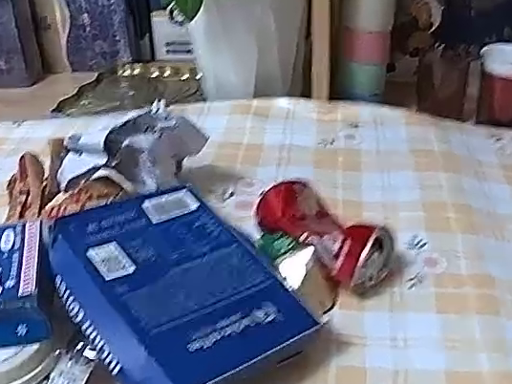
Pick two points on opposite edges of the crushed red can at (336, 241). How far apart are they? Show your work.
Physical size ≈ 11.4 cm
Edges: (261, 198), (389, 272)
Size in the image = √((389 - 261)² + (272 - 198)²) = 148 px
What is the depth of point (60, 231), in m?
0.372
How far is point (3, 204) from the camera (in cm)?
57.2
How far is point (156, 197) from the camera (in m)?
0.417
